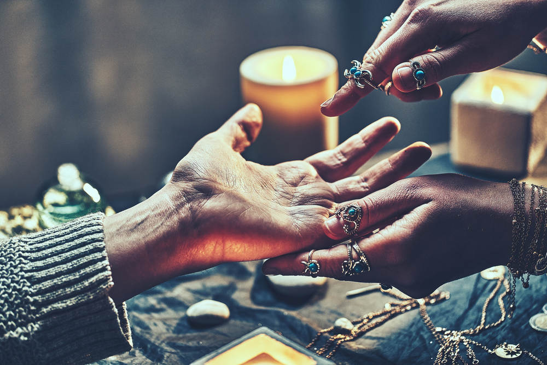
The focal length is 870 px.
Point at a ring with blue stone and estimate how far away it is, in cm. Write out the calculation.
Position in the image: (359, 75)
Opposite edges: (346, 68), (377, 88)
Size in the image = √((377 - 346)² + (88 - 68)²) = 37 px
Actual size ≈ 2.8 cm
Distance = focal length · actual size / size in the image = 870 · 2.8 / 37 = 65.8 cm
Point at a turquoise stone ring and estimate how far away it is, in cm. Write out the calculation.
Position in the image: (350, 218)
Opposite edges: (349, 204), (351, 235)
Size in the image = √((351 - 349)² + (235 - 204)²) = 31 px
Actual size ≈ 2.3 cm
Distance = focal length · actual size / size in the image = 870 · 2.3 / 31 = 64.5 cm
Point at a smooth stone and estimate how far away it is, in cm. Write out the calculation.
Position in the image: (296, 285)
Opposite edges: (269, 282), (324, 284)
Size in the image = √((324 - 269)² + (284 - 282)²) = 55 px
Actual size ≈ 4.5 cm
Distance = focal length · actual size / size in the image = 870 · 4.5 / 55 = 71.2 cm
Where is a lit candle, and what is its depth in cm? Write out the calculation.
Position in the image: (291, 101)
Opposite edges: (286, 46), (295, 159)
Size in the image = √((295 - 286)² + (159 - 46)²) = 113 px
Actual size ≈ 10.4 cm
Distance = focal length · actual size / size in the image = 870 · 10.4 / 113 = 80.1 cm
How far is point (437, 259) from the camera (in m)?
0.644
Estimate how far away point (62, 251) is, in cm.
63.8
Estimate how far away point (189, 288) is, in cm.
74.8
